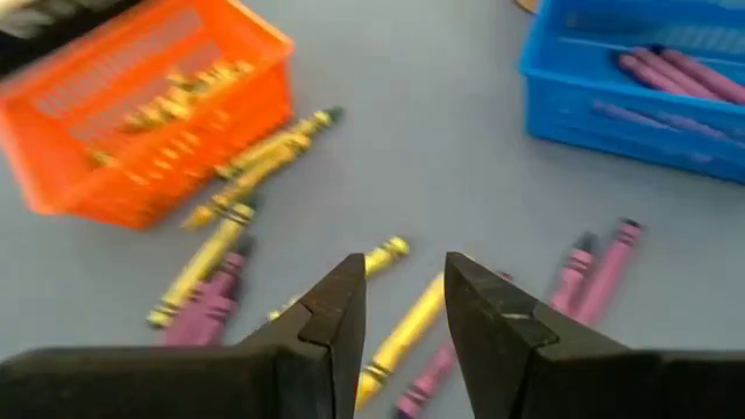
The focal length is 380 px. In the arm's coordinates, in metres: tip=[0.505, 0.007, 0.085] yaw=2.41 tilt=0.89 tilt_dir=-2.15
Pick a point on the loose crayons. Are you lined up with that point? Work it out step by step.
Loose crayons: pixel (417, 322)
Spot straight below the gripper: (424, 331)
Offset right in the image: about -0.003 m
Offset up in the image: about 0.003 m
Image right, in the arm's axes = (cos(yaw), sin(yaw)) = (cos(2.41), sin(2.41)) = (-0.744, 0.668)
Image up, in the arm's axes = (-sin(yaw), cos(yaw)) = (-0.668, -0.744)
Move = offset right * image right + offset up * image up = -0.003 * (-0.744, 0.668) + 0.003 * (-0.668, -0.744) = (0.000, -0.004) m
New position = tip + move = (0.505, 0.007) + (0.000, -0.004) = (0.505, 0.003) m
Length of the move = sqrt(0.000^2 + (-0.004)^2) = 0.004 m
Lined up (within 0.02 m)? 0.004 < 0.02, so yes
